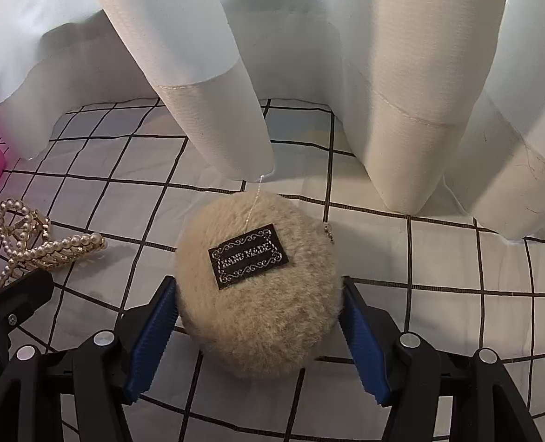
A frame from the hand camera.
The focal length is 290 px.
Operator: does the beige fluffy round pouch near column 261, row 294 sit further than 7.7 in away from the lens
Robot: No
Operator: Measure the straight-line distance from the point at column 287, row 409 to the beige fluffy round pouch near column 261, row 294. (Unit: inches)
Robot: Roughly 2.5 in
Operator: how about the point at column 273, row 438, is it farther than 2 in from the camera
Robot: Yes
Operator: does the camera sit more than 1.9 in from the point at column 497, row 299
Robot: Yes
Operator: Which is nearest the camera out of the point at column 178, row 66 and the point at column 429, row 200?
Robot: The point at column 178, row 66
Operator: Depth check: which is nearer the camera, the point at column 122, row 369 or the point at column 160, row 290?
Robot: The point at column 122, row 369
